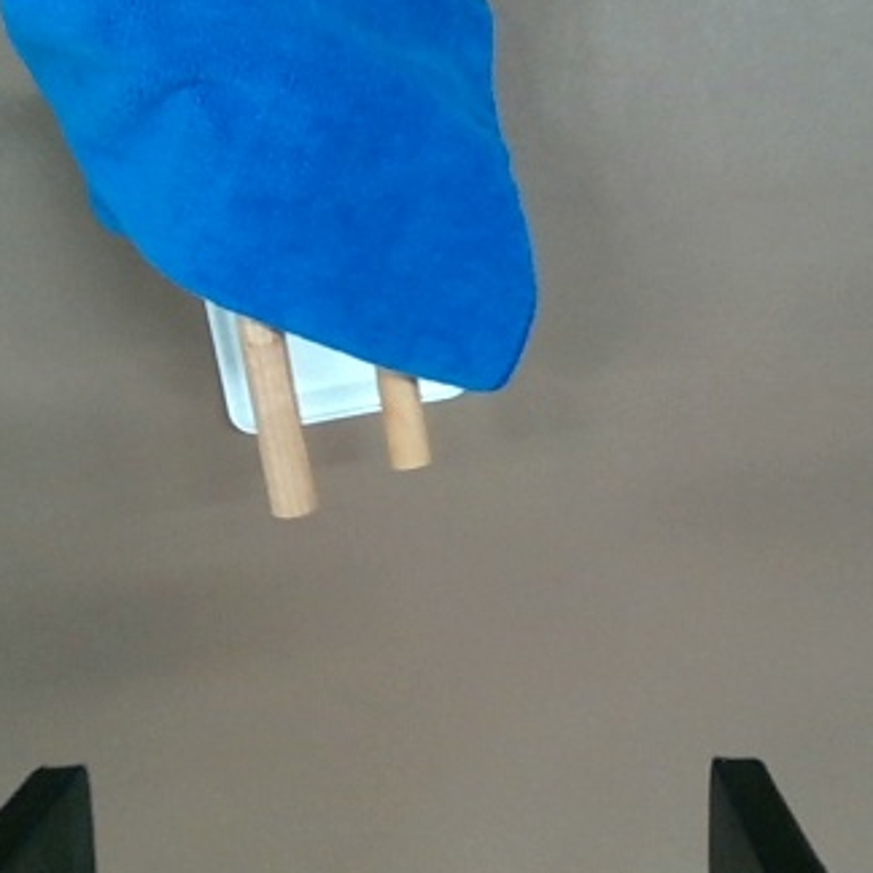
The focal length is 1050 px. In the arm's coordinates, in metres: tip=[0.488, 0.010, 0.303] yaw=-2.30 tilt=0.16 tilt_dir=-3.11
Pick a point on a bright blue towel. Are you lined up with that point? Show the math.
Bright blue towel: at (262, 76)
Where the gripper would land: (372, 391)
Error right in the picture ≈ -0.029 m
Error up in the picture ≈ 0.122 m
Picture right, in the arm's axes = (cos(yaw), sin(yaw)) = (cos(-2.30), sin(-2.30)) = (-0.666, -0.746)
Picture up, in the arm's axes = (-sin(yaw), cos(yaw)) = (0.746, -0.666)
Move = error right · picture right + error up · picture up = -0.029 · (-0.666, -0.746) + 0.122 · (0.746, -0.666) = (0.110, -0.060) m
Target = tip + move = (0.488, 0.010) + (0.110, -0.060) = (0.598, -0.050) m
Distance to move = √(0.110² + (-0.060)²) = 0.125 m
Lined up (within 0.02 m)? 0.125 ≥ 0.02, so no
